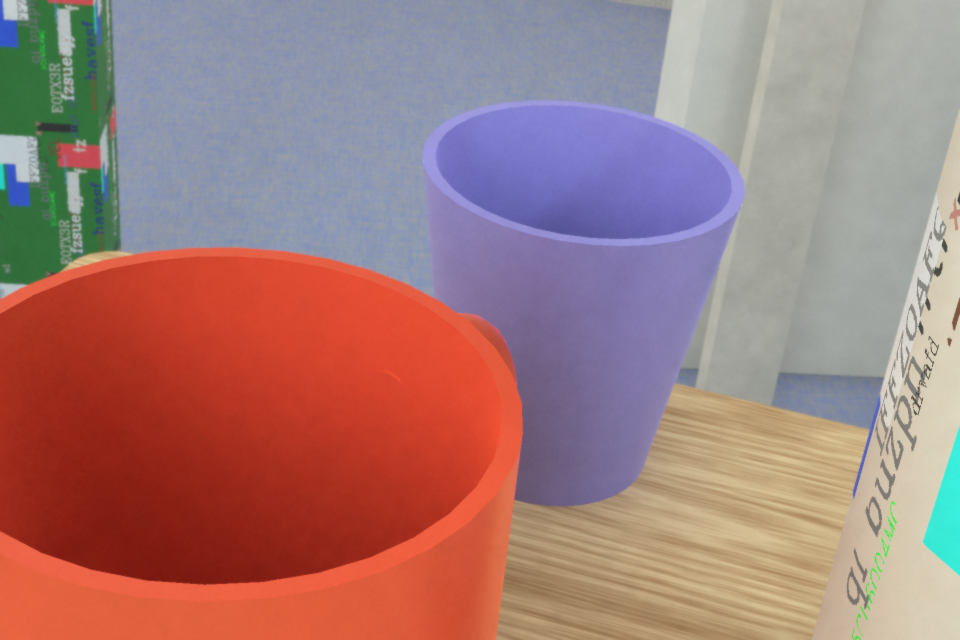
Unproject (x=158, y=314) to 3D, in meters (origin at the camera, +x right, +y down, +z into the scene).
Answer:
(-0.054, -0.001, 0.255)

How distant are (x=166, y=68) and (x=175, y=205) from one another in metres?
0.540

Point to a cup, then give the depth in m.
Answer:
[578,293], 0.328 m

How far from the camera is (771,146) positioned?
1.785 meters

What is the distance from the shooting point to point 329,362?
262 millimetres

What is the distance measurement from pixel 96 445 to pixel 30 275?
1539 millimetres

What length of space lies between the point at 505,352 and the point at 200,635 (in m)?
0.108

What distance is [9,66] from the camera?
1.598m

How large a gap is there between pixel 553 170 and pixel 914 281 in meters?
0.162

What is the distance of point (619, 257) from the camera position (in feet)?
1.055

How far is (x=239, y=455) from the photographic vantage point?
275 mm

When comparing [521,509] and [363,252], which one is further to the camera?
[363,252]

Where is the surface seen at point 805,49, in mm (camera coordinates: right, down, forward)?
(371, -308, 1722)

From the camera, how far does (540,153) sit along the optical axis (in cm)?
38.4

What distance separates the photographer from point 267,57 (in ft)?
9.446

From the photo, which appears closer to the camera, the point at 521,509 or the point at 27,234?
the point at 521,509

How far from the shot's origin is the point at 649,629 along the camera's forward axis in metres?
0.336

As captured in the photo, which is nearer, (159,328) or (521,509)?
(159,328)
